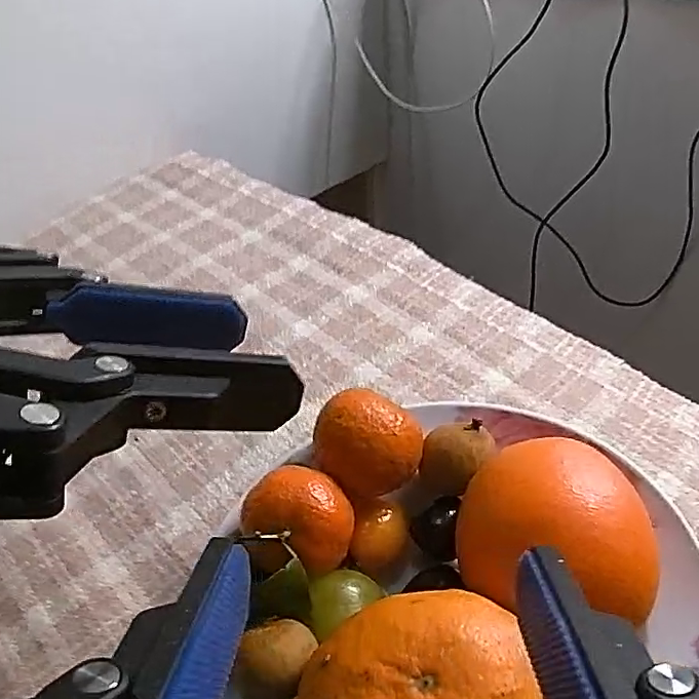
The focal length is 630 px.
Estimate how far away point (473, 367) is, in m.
0.32
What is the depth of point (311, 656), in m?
0.18
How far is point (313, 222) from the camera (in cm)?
41.1
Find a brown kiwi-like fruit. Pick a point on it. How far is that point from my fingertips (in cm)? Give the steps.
Where the fingertips would meet: pixel (382, 570), depth ≈ 12.9 cm
Brown kiwi-like fruit: pixel (455, 449), depth ≈ 22.5 cm
Forward = object depth − fingertip depth = 22.5 − 12.9 = 9.6 cm
Right of the fingertips ≈ 2.7 cm
Down from the fingertips ≈ -1.7 cm
Distance = √(forward² + right² + down²) = √(9.6² + 2.7² + (-1.7)²) = 10.1 cm
